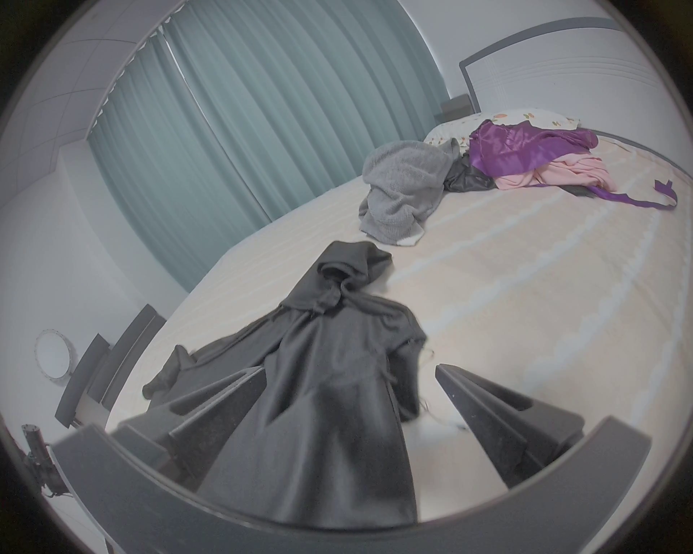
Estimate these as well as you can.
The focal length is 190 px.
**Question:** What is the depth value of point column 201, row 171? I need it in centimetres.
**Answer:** 117.0cm.

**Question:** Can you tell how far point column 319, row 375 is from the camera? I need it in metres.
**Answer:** 0.153m.

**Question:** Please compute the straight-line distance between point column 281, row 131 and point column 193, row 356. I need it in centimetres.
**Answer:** 144.5cm.

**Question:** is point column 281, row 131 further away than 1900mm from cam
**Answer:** No.

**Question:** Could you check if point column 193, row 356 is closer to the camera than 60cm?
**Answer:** Yes.

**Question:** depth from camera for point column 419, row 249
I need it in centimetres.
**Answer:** 22.9cm.

